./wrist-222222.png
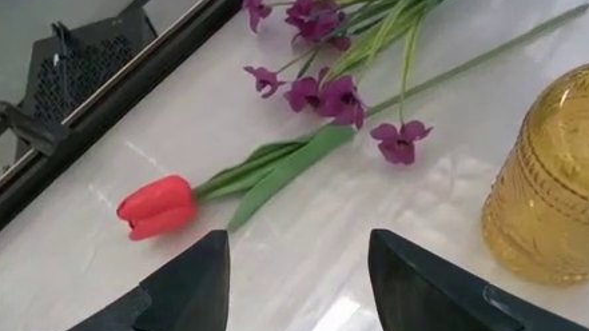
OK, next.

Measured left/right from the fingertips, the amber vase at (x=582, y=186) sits 10 centimeters right.
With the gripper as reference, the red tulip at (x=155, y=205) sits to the left.
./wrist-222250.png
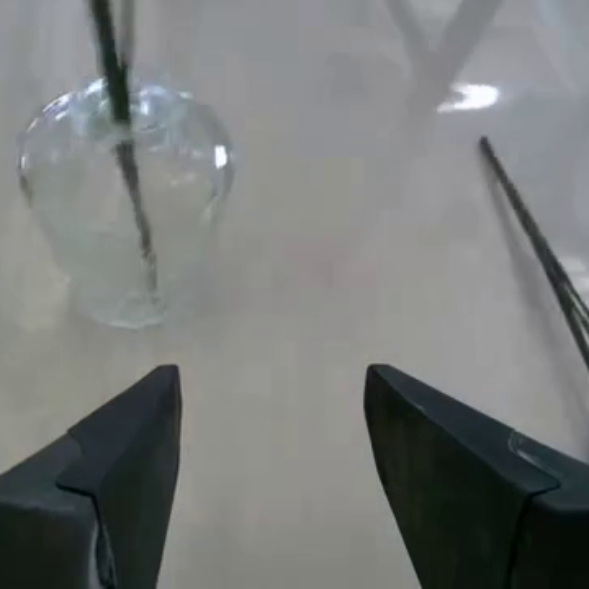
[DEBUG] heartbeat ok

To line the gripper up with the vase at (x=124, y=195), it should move 4 centimeters left and 3 centimeters up.
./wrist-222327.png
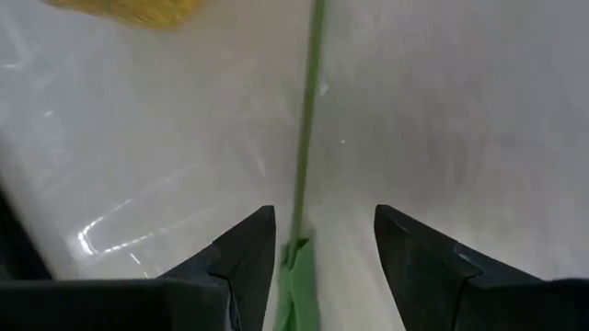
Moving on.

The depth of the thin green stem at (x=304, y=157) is 13 centimeters.
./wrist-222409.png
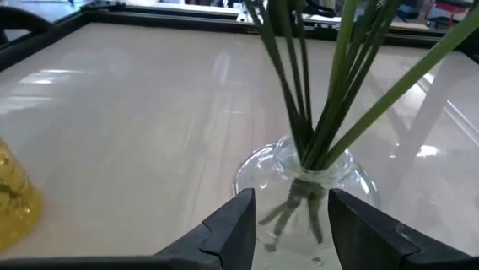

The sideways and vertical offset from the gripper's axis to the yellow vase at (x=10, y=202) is 18 centimeters left and 3 centimeters down.
